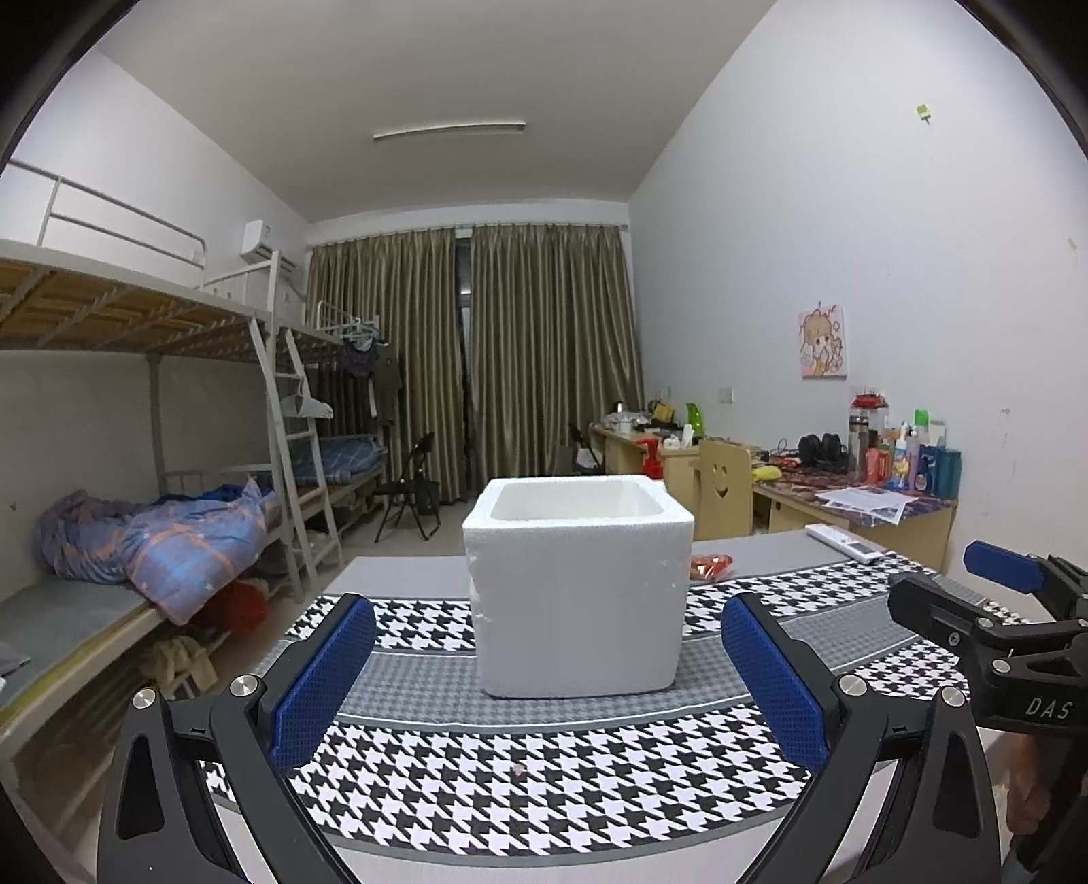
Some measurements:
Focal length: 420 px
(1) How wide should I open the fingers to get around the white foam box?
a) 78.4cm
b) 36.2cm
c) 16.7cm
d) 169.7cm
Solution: c
